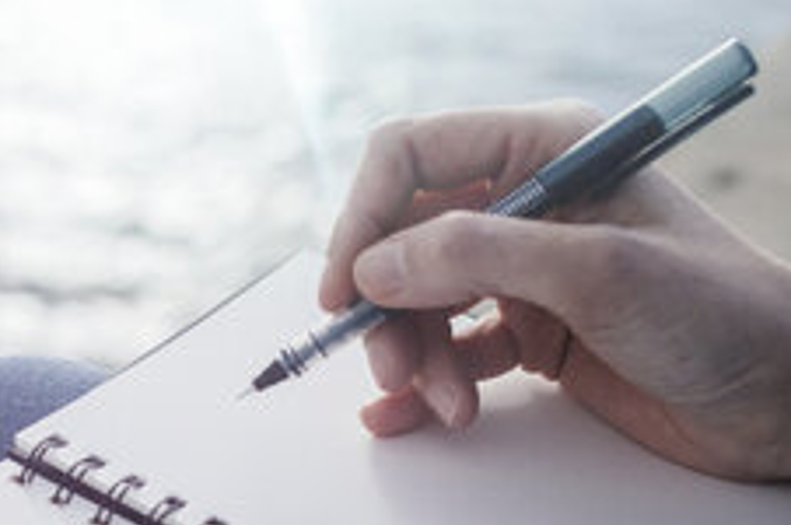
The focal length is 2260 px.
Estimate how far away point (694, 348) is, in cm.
48.8
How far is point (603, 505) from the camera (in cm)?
47.4
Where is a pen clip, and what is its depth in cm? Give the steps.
Location: (677, 138)
Opposite edges: (593, 197), (754, 85)
Size in pixels = sqrt((754 - 593)^2 + (197 - 85)^2) = 196 px
Actual size ≈ 4.4 cm
Distance = focal length * actual size / size in pixels = 2260 * 4.4 / 196 = 50.7 cm
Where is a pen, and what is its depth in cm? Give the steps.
Location: (568, 180)
Opposite edges: (243, 393), (754, 57)
Size in pixels = sqrt((754 - 243)^2 + (393 - 57)^2) = 612 px
Actual size ≈ 13.7 cm
Distance = focal length * actual size / size in pixels = 2260 * 13.7 / 612 = 50.6 cm
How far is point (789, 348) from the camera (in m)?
0.493
